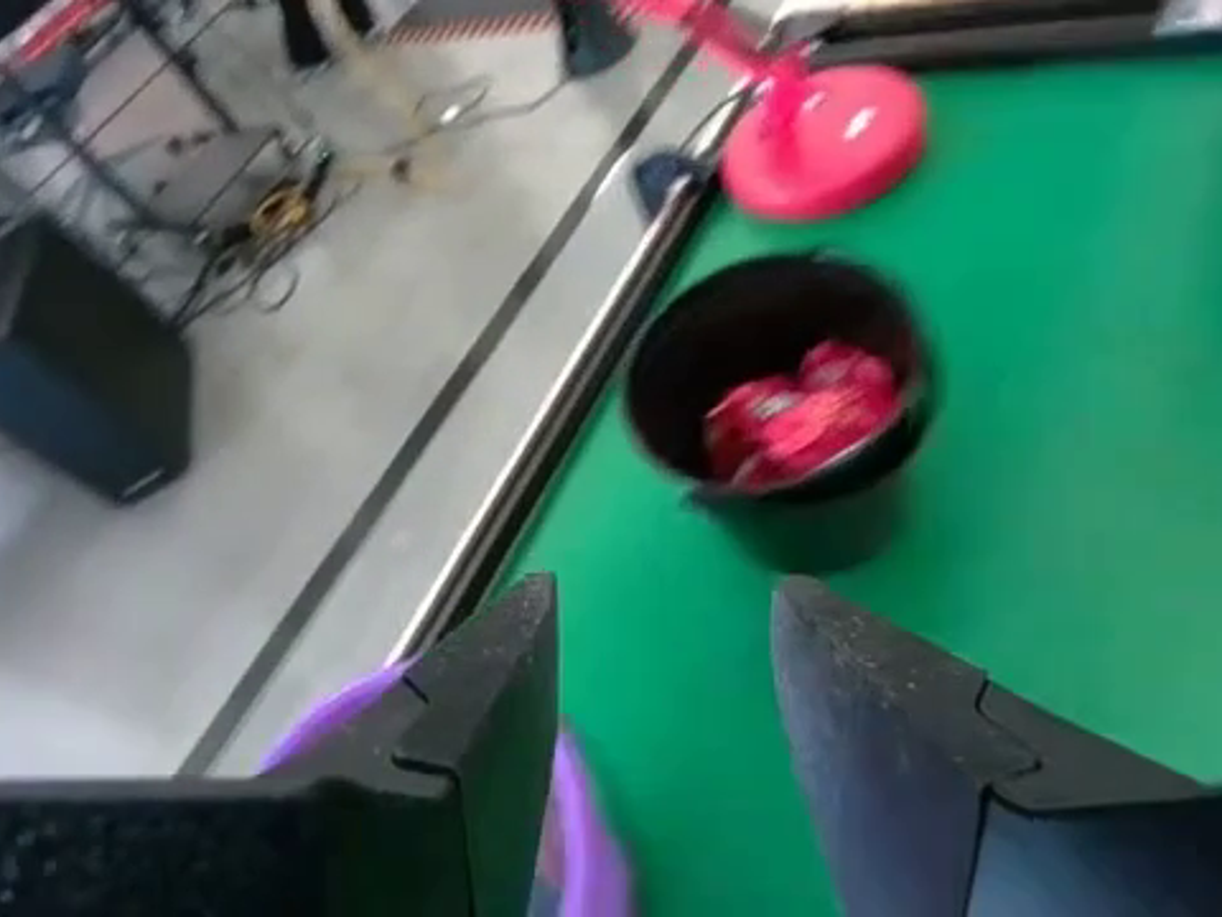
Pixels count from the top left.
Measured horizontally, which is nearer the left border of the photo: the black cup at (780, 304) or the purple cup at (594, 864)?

The purple cup

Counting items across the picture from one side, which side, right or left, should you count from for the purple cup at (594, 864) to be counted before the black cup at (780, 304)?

Left

